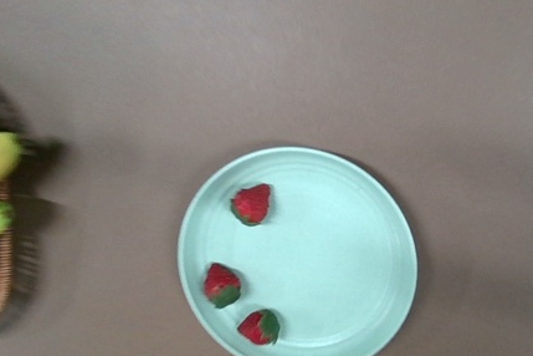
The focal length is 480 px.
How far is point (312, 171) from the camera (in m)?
0.392
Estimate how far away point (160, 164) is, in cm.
41.8
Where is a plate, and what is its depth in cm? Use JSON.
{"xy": [337, 273], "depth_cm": 41.3}
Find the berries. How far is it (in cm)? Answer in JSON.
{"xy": [221, 283], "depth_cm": 41.2}
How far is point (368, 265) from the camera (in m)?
0.406
